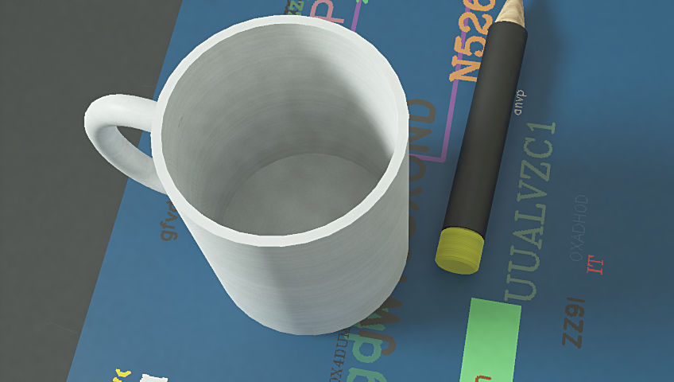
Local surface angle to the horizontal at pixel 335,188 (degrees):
0 degrees
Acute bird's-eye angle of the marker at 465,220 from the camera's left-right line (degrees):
75 degrees
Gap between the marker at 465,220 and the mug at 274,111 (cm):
1.1 centimetres
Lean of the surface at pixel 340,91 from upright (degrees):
0 degrees
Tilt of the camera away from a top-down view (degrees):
24 degrees
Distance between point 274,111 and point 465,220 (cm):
7.9 centimetres
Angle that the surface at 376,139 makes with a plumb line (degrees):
0 degrees
